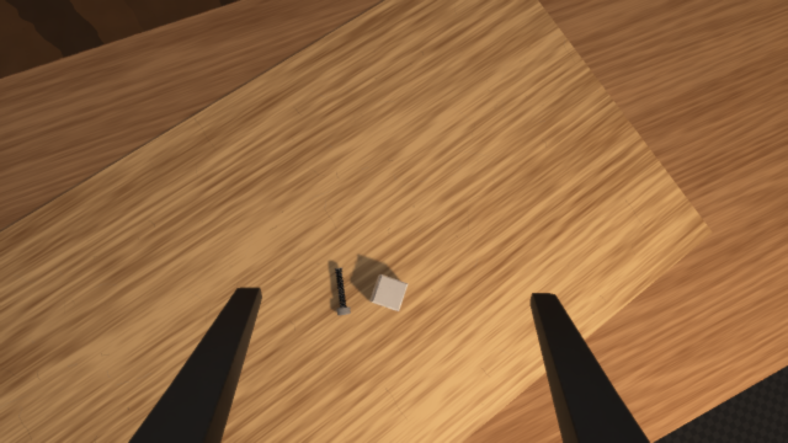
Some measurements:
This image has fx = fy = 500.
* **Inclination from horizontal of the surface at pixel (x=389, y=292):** 0 degrees
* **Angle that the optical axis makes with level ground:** 79 degrees
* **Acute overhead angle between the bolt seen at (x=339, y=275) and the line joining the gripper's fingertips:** 81 degrees
